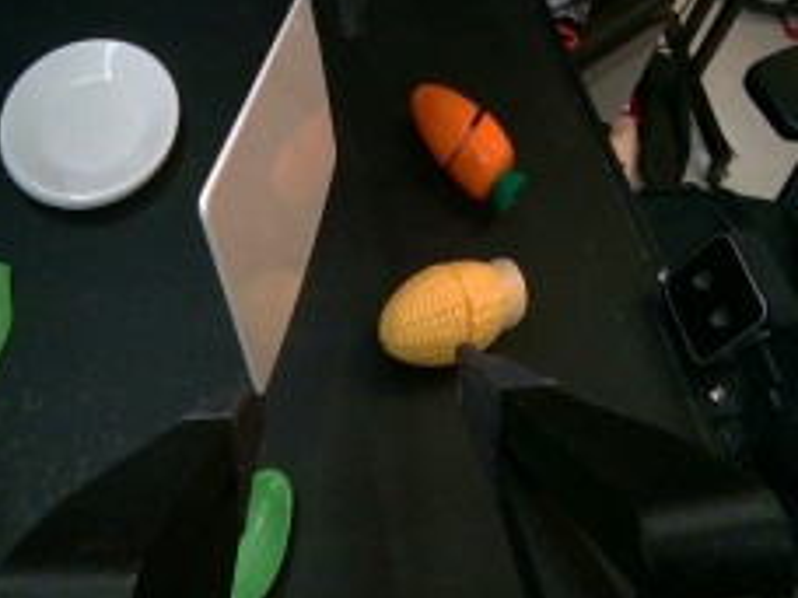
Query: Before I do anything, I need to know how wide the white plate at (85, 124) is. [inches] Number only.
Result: 3.9
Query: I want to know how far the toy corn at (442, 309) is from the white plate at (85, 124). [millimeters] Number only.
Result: 231
